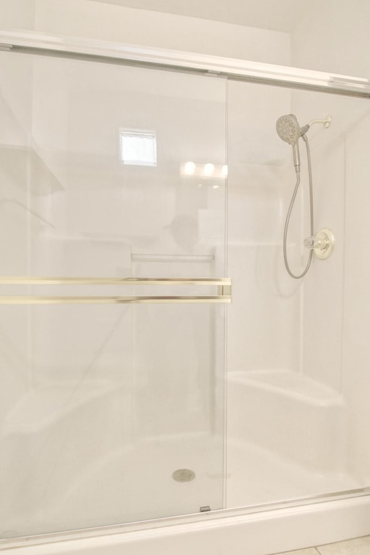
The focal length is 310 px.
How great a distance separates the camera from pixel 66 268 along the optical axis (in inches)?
39.4

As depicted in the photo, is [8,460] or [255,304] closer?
[8,460]

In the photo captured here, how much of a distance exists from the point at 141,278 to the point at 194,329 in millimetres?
258

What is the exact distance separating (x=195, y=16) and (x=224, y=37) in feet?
0.64

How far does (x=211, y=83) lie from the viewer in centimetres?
109

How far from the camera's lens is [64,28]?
169 centimetres

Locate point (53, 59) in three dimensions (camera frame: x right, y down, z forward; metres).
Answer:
(-0.42, -0.69, 1.00)

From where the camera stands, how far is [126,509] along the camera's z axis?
1.01 meters

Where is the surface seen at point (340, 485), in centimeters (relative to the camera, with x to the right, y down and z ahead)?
(59, 79, 119)

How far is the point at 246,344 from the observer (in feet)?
5.12

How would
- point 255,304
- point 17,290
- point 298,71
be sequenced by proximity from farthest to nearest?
point 255,304 → point 298,71 → point 17,290

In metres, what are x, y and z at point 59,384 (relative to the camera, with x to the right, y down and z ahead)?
(-0.41, 0.35, 1.01)

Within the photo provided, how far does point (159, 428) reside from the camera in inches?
41.9

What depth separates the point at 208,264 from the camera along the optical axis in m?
1.09

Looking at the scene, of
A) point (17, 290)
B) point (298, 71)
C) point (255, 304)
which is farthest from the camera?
point (255, 304)

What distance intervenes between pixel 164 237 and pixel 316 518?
1.10 meters

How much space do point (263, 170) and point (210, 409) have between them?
1164 millimetres

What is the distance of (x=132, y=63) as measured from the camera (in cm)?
104

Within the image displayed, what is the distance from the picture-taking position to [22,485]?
97cm

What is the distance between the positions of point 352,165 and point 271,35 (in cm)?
118

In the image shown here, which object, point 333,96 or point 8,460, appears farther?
point 333,96

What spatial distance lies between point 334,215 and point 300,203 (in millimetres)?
164
